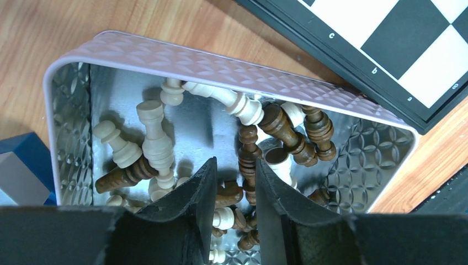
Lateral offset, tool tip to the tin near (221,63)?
7 millimeters left.
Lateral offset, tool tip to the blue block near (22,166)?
113 millimeters left.
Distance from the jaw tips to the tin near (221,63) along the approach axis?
19 millimeters.
